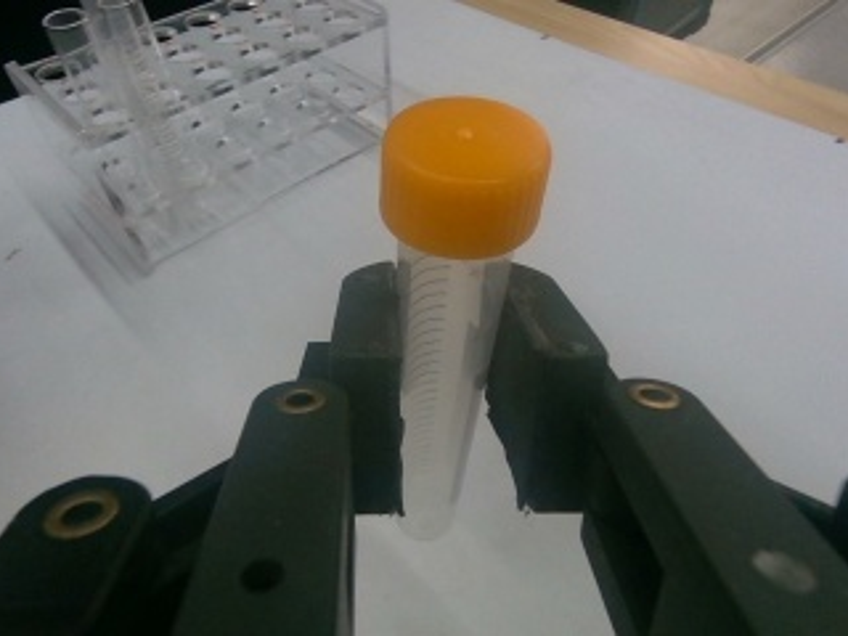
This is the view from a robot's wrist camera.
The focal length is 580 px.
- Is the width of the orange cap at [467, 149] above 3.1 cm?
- nope
